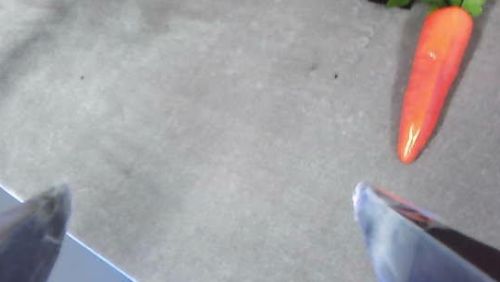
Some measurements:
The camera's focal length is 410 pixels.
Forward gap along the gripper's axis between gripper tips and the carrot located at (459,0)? about 0.265 metres
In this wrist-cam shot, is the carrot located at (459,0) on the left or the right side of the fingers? right
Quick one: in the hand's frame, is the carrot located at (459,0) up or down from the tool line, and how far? 0.033 metres up
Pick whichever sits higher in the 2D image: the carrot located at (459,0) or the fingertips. the carrot located at (459,0)
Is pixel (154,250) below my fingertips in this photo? yes
